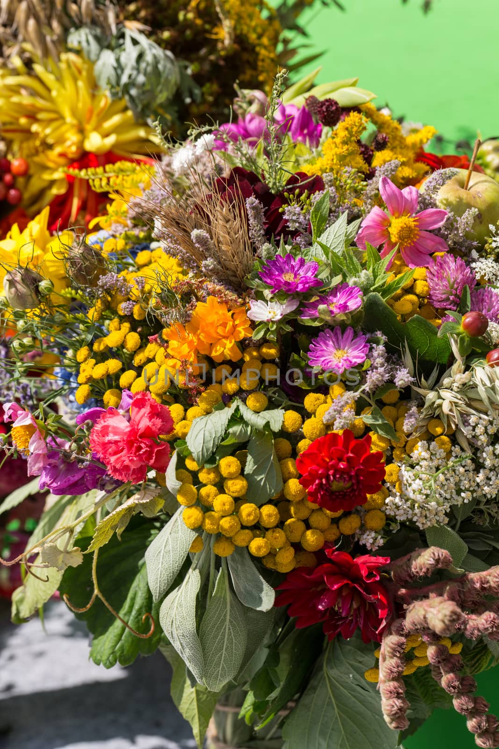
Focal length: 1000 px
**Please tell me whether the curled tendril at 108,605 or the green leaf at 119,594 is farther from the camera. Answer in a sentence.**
I'd go with the green leaf.

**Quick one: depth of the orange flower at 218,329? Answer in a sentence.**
The camera is 17.7 in from the orange flower at 218,329.

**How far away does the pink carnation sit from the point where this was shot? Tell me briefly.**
Roughly 17.3 in from the viewpoint.

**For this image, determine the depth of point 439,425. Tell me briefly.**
Approximately 17.5 in.

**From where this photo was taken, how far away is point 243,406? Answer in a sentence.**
Point 243,406 sits about 17.7 in away.

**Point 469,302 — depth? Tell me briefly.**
Maybe 18.3 in.

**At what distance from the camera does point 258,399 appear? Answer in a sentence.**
It's 17.7 in away.

